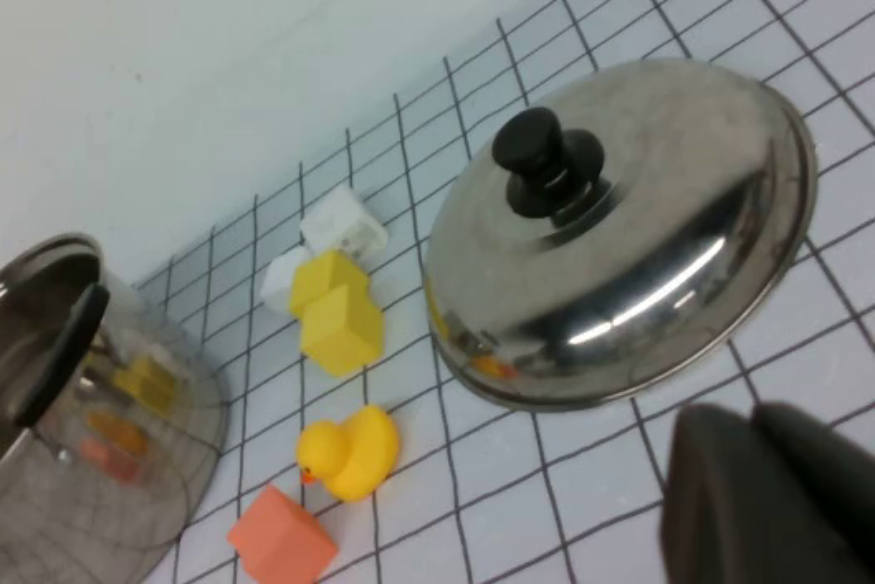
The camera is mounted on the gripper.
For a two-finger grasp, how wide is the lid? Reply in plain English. Looks like 14.0 cm.
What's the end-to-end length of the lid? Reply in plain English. Looks like 21.5 cm.
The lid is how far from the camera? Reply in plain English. Maybe 46.2 cm.
